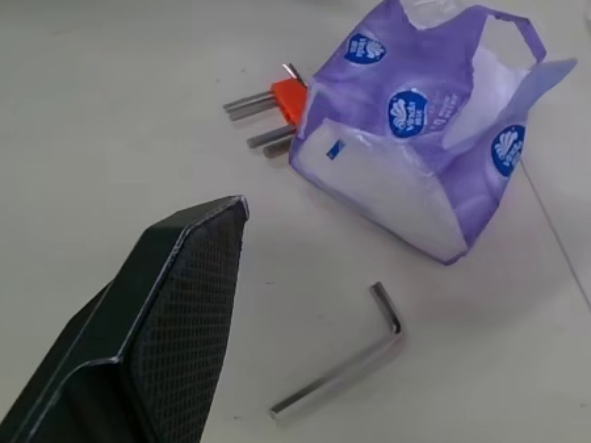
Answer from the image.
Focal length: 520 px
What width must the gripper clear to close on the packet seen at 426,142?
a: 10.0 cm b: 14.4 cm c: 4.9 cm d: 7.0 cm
a
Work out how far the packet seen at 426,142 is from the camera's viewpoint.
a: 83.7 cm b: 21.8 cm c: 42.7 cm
b
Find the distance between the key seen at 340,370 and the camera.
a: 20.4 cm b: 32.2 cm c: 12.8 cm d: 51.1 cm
a
